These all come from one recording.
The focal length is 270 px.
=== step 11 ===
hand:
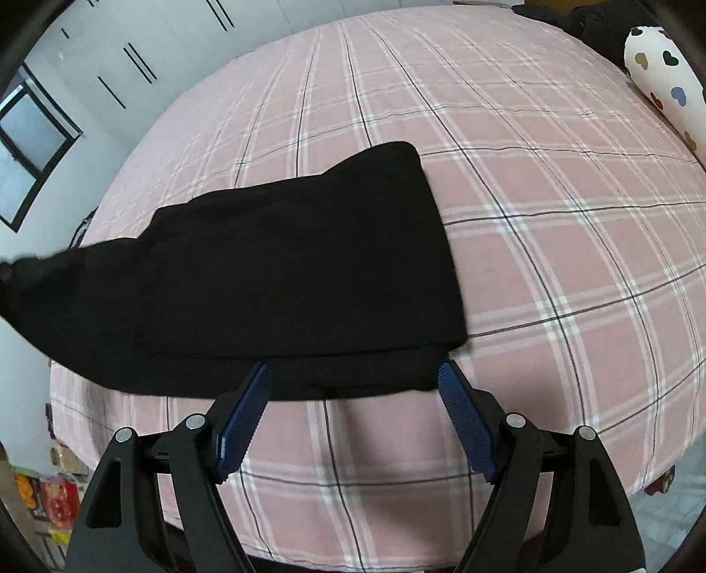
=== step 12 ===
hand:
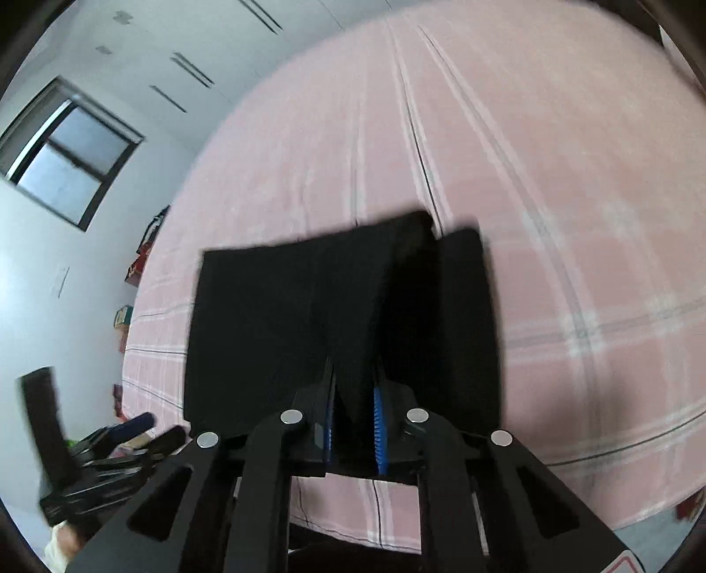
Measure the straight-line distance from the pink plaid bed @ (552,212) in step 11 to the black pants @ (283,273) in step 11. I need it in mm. roughly 220 mm
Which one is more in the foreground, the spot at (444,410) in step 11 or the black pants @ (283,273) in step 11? the spot at (444,410) in step 11
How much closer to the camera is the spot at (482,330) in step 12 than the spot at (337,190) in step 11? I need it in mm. 52 mm
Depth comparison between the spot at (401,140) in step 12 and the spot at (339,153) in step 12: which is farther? the spot at (339,153) in step 12
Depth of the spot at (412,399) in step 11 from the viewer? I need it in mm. roughly 149 mm
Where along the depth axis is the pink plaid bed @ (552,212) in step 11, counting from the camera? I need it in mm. roughly 168 mm
